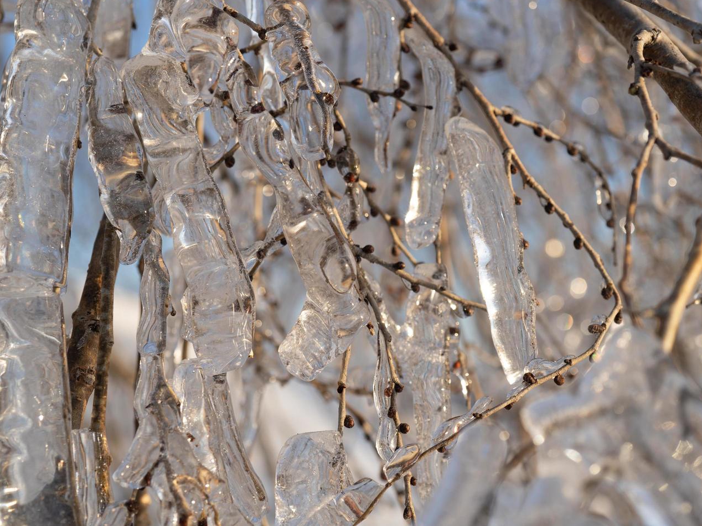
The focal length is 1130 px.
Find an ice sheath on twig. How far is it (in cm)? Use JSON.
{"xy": [304, 244], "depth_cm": 40.9}
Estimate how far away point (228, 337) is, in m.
0.393
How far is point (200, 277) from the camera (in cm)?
39.7
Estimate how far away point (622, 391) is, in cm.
34.0
